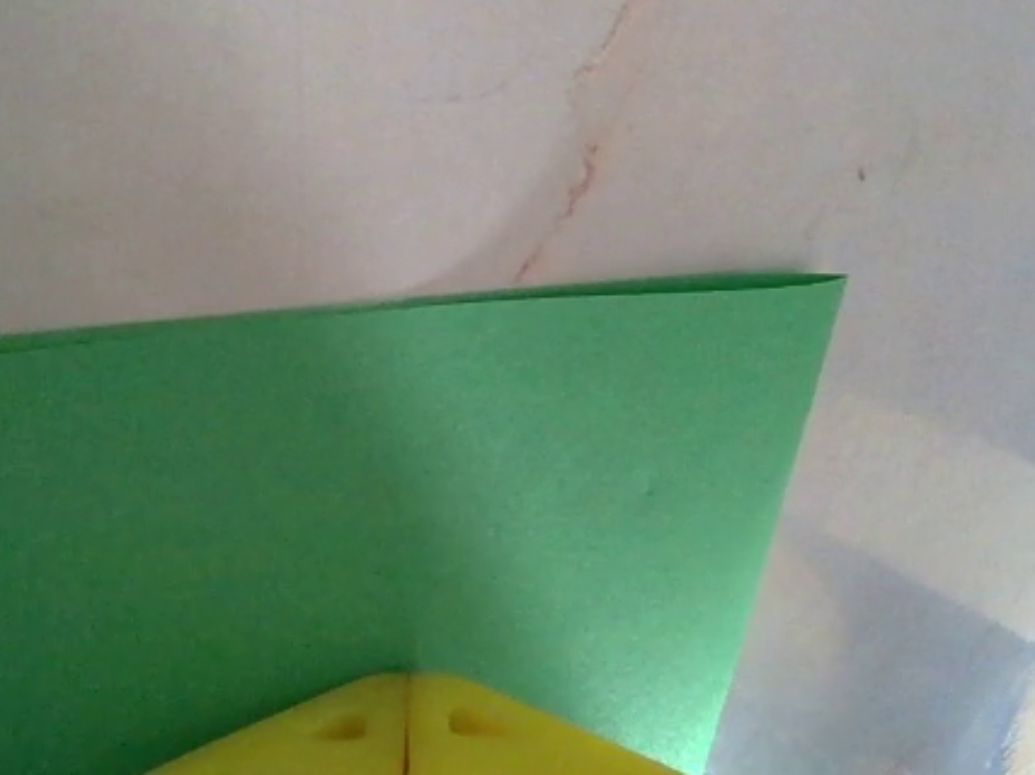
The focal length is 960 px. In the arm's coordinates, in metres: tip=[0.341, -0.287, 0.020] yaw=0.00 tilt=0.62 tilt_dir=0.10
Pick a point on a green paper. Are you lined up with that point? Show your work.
Green paper: pixel (107, 543)
Where the gripper would land if it went straight down: (399, 718)
Gap right in the image ≈ -0.025 m
Gap up in the image ≈ 0.031 m
Image right, in the arm's axes = (cos(yaw), sin(yaw)) = (cos(0.00), sin(0.00)) = (1.000, 0.000)
Image up, in the arm's axes = (-sin(yaw), cos(yaw)) = (0.000, 1.000)
Move = gap right × image right + gap up × image up = -0.025 × (1.000, 0.000) + 0.031 × (0.000, 1.000) = (-0.025, 0.031) m
Goal = tip + move = (0.341, -0.287) + (-0.025, 0.031) = (0.316, -0.256) m
Distance to move = √((-0.025)² + 0.031²) = 0.040 m
Lined up (within 0.02 m)? 0.040 ≥ 0.02, so no
